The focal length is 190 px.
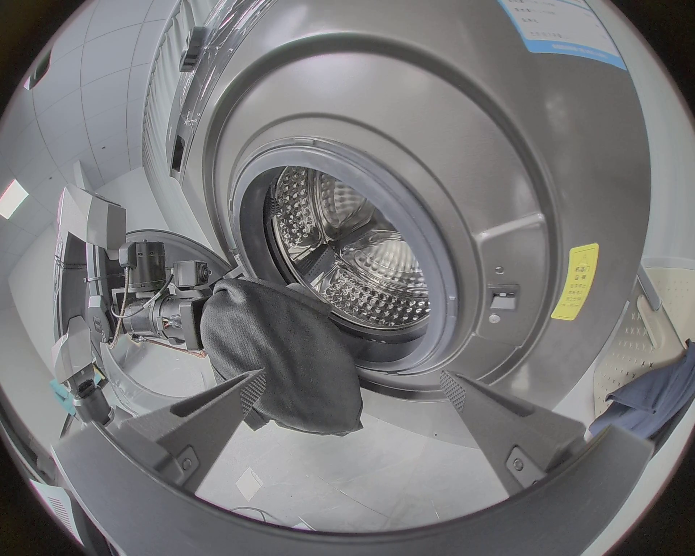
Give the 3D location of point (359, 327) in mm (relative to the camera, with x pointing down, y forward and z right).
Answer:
(97, 352, 22)

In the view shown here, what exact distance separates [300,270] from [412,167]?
0.39 m

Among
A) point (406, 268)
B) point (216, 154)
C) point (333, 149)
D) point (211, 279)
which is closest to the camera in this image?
point (333, 149)

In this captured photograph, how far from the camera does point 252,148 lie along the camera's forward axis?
0.15 meters

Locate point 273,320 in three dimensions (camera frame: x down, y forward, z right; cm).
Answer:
(3.9, 15.7, -6.6)

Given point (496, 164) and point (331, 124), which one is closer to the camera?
point (496, 164)

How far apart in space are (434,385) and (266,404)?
20.2 cm

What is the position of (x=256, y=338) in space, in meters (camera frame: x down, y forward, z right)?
(0.050, 0.140, -0.074)

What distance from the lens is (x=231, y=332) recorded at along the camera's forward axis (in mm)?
137

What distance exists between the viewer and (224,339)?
0.13 meters

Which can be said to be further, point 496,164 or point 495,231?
point 495,231

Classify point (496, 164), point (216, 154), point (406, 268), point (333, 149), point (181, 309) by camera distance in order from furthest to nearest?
1. point (406, 268)
2. point (216, 154)
3. point (181, 309)
4. point (333, 149)
5. point (496, 164)

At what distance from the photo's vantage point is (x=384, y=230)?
46.1 cm

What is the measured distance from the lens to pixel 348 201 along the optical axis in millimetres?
470

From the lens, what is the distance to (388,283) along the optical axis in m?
0.52

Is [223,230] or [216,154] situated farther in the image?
[223,230]

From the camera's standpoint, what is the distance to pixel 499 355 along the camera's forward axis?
12.9 cm

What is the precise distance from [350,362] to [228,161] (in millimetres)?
281

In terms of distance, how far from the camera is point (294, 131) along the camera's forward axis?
12.1 cm

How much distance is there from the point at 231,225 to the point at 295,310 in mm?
196

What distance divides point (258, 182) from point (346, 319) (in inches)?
11.26

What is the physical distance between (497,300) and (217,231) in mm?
407

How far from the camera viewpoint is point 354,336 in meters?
0.35
